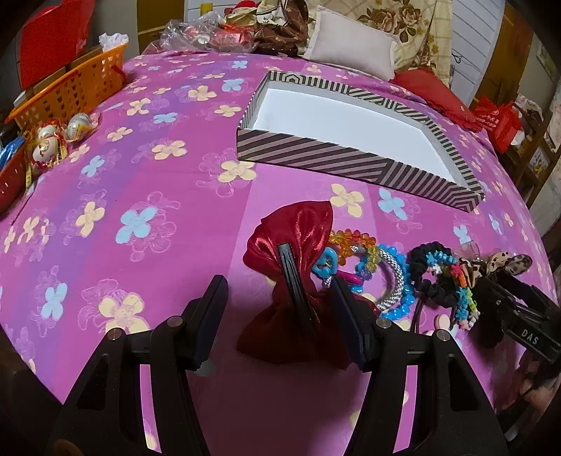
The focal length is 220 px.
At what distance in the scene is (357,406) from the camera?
9.7cm

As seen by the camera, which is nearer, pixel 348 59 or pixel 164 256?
pixel 164 256

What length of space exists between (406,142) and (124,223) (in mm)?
392

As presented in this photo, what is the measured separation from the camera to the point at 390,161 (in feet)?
0.596

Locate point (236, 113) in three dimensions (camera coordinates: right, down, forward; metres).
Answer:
(-0.056, -0.160, 0.264)

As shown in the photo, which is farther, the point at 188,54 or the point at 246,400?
the point at 188,54

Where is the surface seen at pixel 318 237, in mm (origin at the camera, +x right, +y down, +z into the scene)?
(25, 5, 130)

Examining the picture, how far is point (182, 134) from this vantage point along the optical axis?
227 mm

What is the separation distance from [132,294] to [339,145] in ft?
0.673

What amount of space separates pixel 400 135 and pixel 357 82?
21.3 centimetres

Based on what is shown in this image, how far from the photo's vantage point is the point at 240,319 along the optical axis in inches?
4.95

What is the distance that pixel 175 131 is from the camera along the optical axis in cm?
23.0

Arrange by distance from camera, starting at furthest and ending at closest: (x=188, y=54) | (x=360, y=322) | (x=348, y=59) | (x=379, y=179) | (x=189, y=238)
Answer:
(x=348, y=59)
(x=188, y=54)
(x=379, y=179)
(x=189, y=238)
(x=360, y=322)

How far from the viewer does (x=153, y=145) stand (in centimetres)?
21.2

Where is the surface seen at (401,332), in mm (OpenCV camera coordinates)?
(49, 40, 67)

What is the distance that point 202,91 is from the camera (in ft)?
0.954

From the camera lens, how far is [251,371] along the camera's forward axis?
108mm

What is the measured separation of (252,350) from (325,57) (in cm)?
96.7

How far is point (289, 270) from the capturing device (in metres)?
0.119

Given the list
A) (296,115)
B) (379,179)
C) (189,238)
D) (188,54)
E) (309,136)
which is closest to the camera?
(189,238)

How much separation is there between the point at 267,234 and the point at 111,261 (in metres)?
0.126

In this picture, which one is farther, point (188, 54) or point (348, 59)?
point (348, 59)

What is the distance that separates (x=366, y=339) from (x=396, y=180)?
186mm
